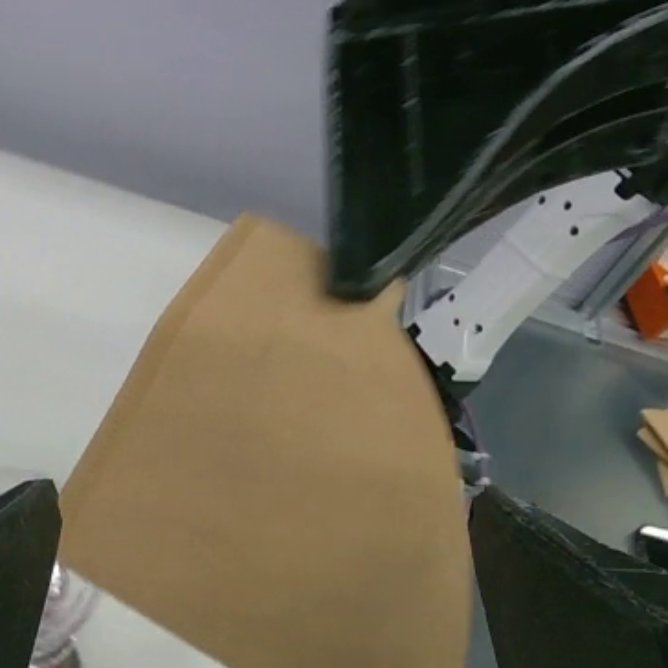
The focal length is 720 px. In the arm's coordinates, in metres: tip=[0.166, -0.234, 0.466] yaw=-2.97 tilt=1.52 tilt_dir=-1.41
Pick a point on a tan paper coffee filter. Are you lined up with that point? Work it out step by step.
Tan paper coffee filter: pixel (265, 489)
Going straight down, the gripper lands at: (234, 576)
Error right in the image ≈ 0.005 m
Error up in the image ≈ 0.018 m
Image right, in the arm's axes = (cos(yaw), sin(yaw)) = (cos(-2.97), sin(-2.97)) = (-0.985, -0.171)
Image up, in the arm's axes = (-sin(yaw), cos(yaw)) = (0.171, -0.985)
Move = error right × image right + error up × image up = 0.005 × (-0.985, -0.171) + 0.018 × (0.171, -0.985) = (-0.002, -0.019) m
Goal = tip + move = (0.166, -0.234) + (-0.002, -0.019) = (0.164, -0.253) m
Length of the move = √((-0.002)² + (-0.019)²) = 0.019 m
Lined up (within 0.02 m)? 0.019 < 0.02, so yes
